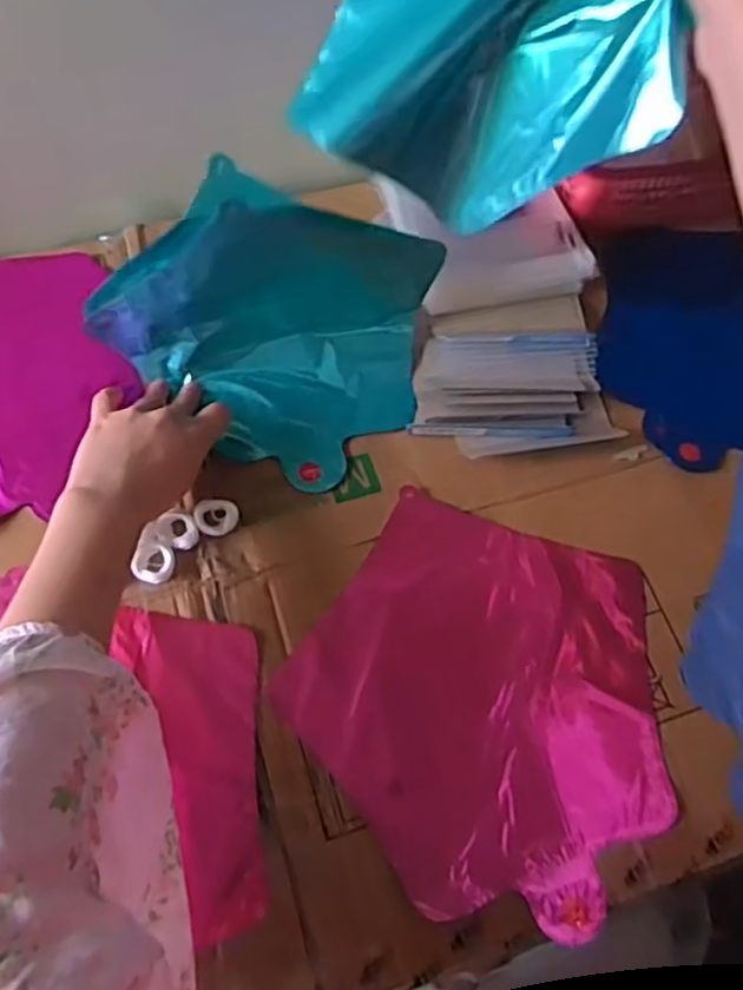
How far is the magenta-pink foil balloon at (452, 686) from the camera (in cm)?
47.8
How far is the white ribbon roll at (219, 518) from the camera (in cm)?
51.7
